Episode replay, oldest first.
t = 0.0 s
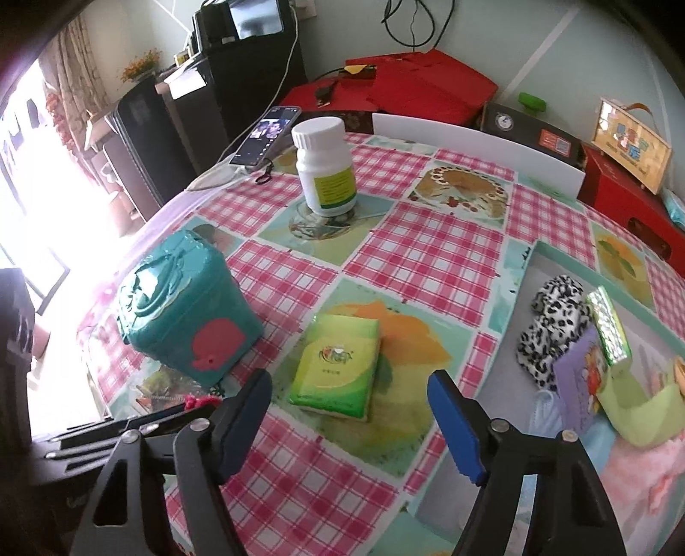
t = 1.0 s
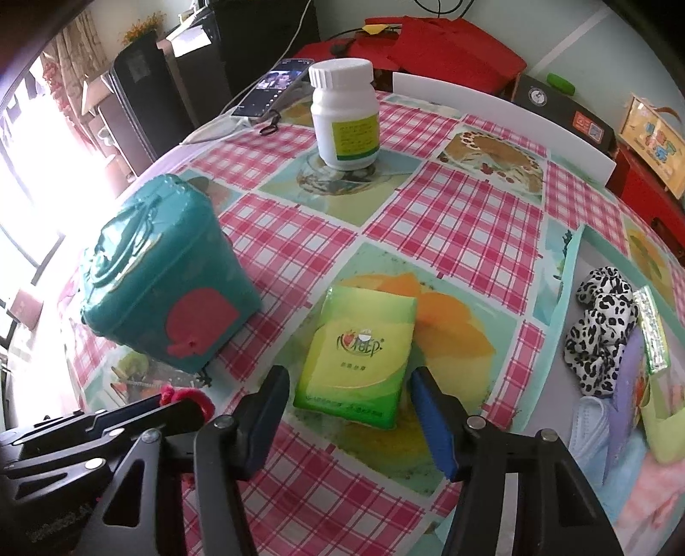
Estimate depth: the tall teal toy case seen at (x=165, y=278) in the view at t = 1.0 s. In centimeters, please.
I'd say 8.5 centimeters.

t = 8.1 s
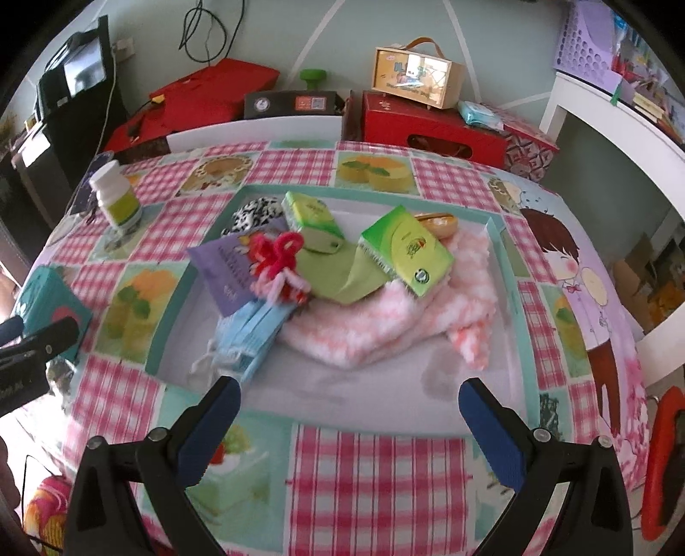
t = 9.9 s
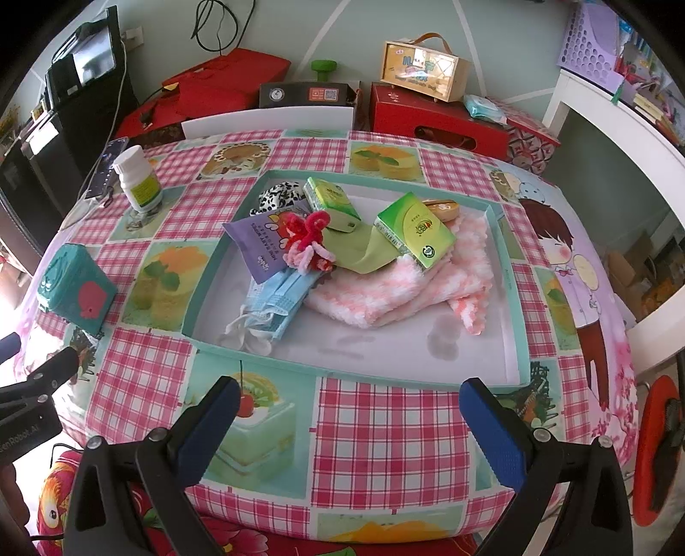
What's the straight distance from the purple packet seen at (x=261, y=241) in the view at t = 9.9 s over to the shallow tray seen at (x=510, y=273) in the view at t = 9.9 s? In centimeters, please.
Approximately 24.4 centimeters.

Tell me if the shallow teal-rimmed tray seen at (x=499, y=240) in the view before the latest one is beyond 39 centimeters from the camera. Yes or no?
no

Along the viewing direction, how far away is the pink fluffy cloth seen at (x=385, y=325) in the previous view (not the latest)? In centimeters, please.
Looks like 17.8 centimeters.

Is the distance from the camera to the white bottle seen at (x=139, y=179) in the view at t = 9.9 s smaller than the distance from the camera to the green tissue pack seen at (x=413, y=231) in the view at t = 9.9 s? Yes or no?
no

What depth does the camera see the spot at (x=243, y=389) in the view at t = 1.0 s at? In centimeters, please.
Close to 13.6 centimeters.

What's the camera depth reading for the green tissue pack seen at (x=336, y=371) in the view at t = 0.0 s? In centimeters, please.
15.0 centimeters from the camera.

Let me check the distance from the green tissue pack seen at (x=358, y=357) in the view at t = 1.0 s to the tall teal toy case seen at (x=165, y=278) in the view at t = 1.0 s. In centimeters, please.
About 8.8 centimeters, straight-line.

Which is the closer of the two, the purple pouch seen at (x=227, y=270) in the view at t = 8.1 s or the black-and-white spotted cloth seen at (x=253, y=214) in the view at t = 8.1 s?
It's the purple pouch.

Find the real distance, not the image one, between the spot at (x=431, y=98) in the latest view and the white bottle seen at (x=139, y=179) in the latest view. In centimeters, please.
Close to 66.2 centimeters.

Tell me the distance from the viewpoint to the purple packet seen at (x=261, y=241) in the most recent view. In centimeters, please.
That's 21.4 centimeters.

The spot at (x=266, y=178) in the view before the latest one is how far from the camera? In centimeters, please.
The depth is 32.9 centimeters.

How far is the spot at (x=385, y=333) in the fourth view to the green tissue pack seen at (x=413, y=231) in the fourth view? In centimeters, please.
About 9.1 centimeters, straight-line.

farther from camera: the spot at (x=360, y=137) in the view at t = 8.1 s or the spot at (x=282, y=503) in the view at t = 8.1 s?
That would be the spot at (x=360, y=137) in the view at t = 8.1 s.

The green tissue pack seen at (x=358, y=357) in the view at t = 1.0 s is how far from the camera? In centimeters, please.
Looks like 11.4 centimeters.

